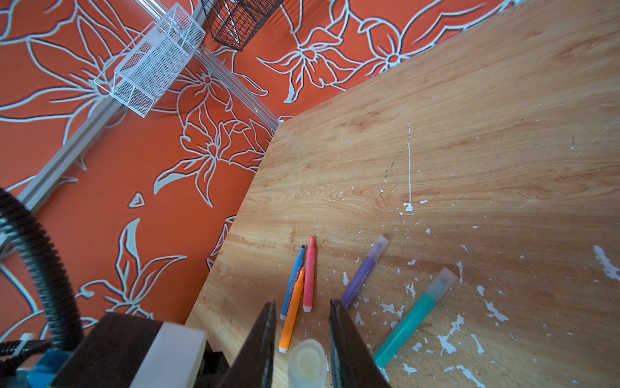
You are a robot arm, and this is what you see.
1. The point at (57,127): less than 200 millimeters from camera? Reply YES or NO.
NO
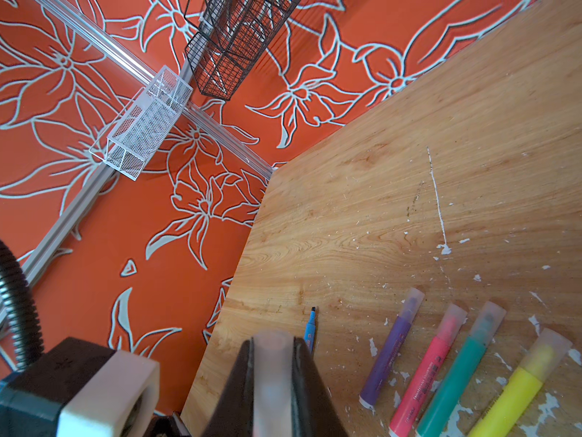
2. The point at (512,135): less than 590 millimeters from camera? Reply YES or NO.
YES
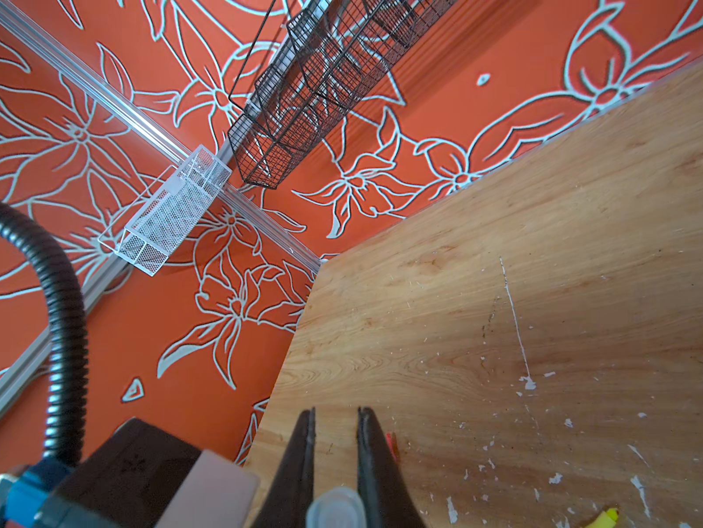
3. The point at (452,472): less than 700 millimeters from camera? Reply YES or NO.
YES
